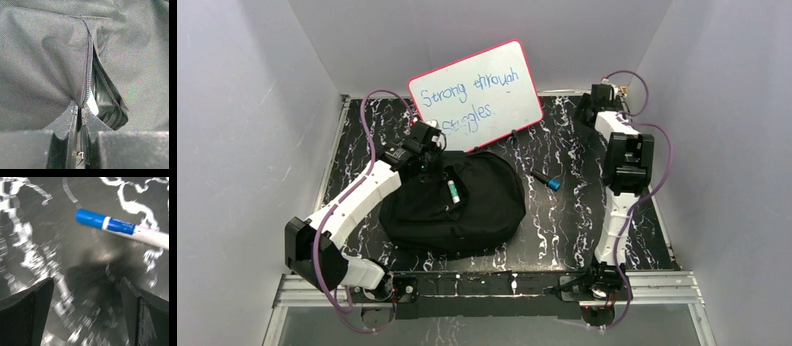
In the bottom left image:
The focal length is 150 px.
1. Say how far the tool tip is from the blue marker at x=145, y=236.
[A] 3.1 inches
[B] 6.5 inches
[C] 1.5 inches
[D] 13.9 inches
[A]
